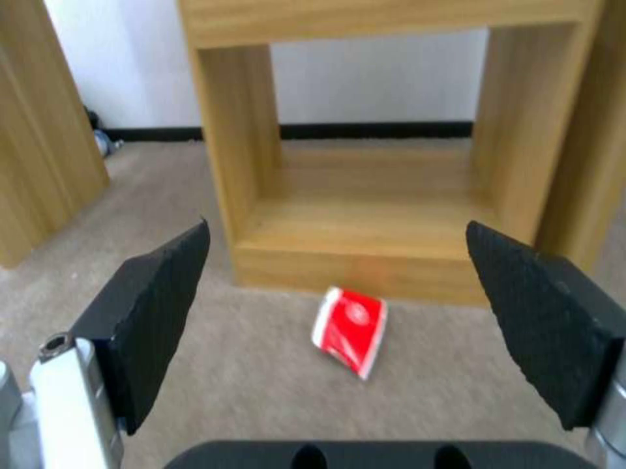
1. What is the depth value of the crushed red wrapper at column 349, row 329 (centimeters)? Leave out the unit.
58.2
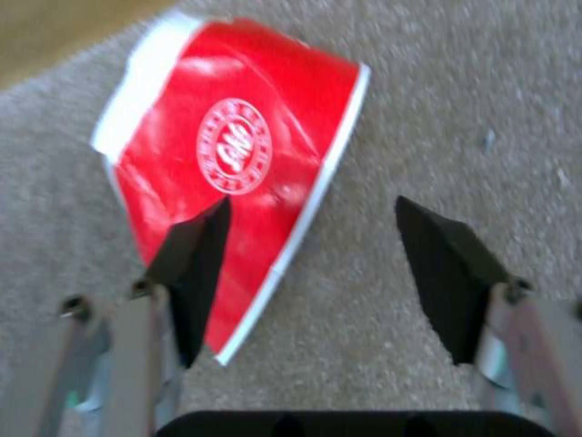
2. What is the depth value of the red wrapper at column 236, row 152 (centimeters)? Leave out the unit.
15.2
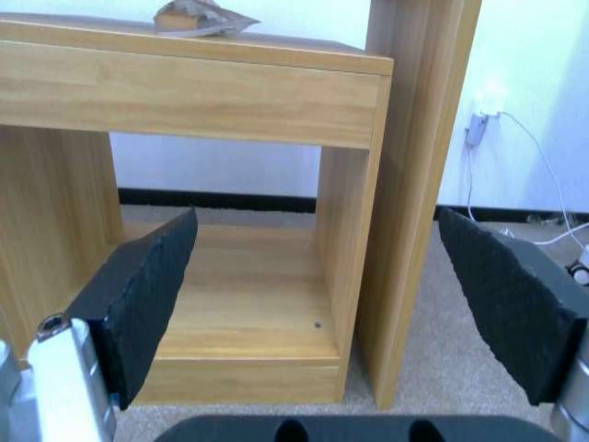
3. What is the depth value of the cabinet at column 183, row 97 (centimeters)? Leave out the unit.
37.9
